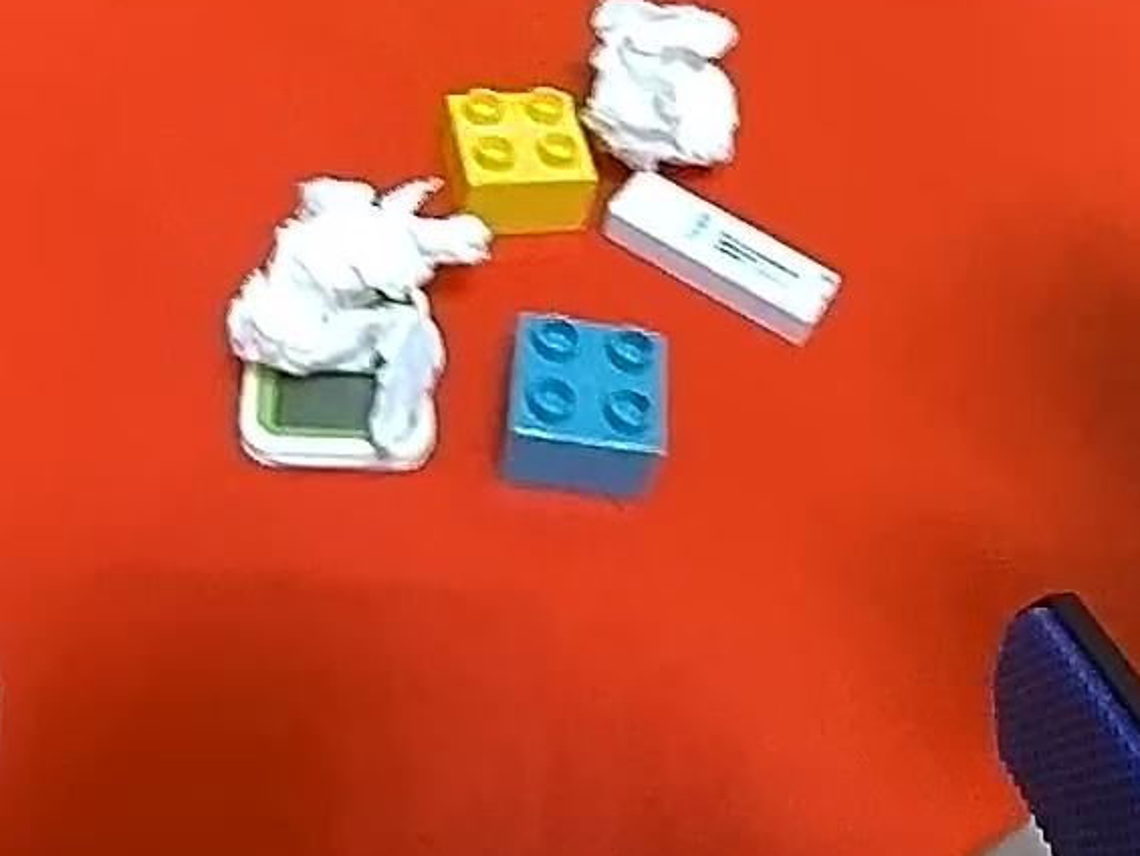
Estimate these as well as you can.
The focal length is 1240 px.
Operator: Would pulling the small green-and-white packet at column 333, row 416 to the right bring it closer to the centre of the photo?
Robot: Yes
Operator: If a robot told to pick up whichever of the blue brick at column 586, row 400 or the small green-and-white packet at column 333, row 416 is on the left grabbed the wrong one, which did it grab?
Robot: The blue brick
